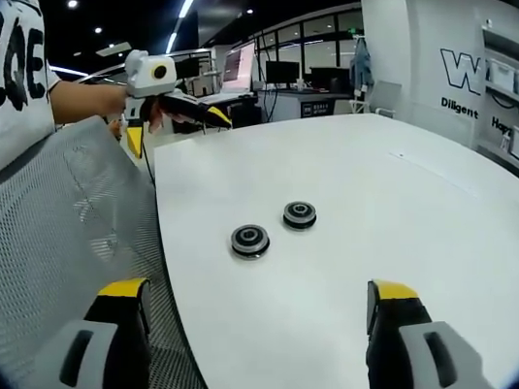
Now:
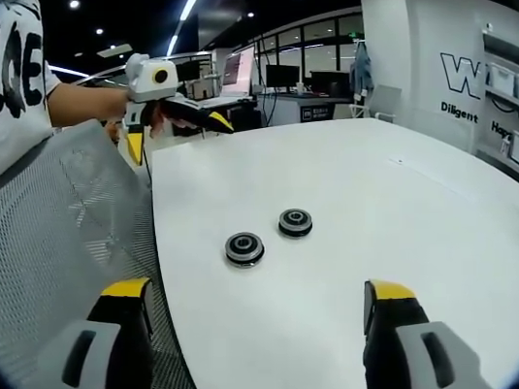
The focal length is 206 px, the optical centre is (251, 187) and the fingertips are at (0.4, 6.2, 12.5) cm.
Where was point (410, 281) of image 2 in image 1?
[411, 276]
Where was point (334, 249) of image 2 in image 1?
[337, 242]
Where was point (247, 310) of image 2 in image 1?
[253, 302]
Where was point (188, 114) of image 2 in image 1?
[187, 110]
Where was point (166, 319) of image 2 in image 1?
[171, 315]
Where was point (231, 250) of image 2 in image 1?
[237, 242]
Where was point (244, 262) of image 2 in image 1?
[249, 254]
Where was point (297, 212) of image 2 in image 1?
[301, 205]
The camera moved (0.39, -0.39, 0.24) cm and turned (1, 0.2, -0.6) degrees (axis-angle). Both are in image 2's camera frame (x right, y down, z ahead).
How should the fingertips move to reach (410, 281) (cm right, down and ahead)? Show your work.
Same point in image 1: (411, 276)
Lens distortion: too large to triangulate
Estimated depth ≈ 16.0 cm
Right of the camera ≈ 17.9 cm
Down from the camera ≈ 10.7 cm
Offset = (right, down, depth) − fingertips = (17.9, 10.7, 16.0) − (0.4, 6.2, 12.5) = (17.5, 4.5, 3.5) cm
If I closed now, would that point be between the fingertips? no
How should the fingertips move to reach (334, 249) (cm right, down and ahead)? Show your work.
Same point in image 1: (337, 242)
Lens distortion: small
Without the rotation = (337, 242) rotated by (-1, -0.2, 0.6) degrees = (336, 247)
Shift in x = 336 − 334 = 2 px, too small to triangulate
Estimated depth ≈ 22.7 cm
Right of the camera ≈ 10.1 cm
Down from the camera ≈ 7.6 cm
Offset = (right, down, depth) − fingertips = (10.1, 7.6, 22.7) − (0.4, 6.2, 12.5) = (9.7, 1.4, 10.2) cm
If I closed now, would that point be between the fingertips? no
